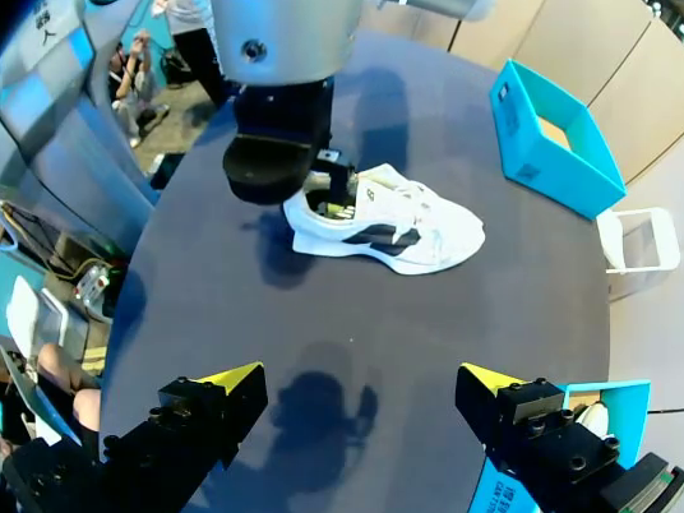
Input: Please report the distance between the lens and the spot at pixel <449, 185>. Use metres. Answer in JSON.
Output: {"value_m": 0.450}
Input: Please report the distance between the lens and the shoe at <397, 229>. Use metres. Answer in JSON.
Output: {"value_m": 0.324}
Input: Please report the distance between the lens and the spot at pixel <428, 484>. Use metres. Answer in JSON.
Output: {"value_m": 0.267}
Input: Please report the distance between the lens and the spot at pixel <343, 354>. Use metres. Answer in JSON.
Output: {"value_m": 0.339}
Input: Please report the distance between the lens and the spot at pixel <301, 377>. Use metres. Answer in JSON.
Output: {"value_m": 0.326}
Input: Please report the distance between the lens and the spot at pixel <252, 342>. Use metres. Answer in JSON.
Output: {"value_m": 0.339}
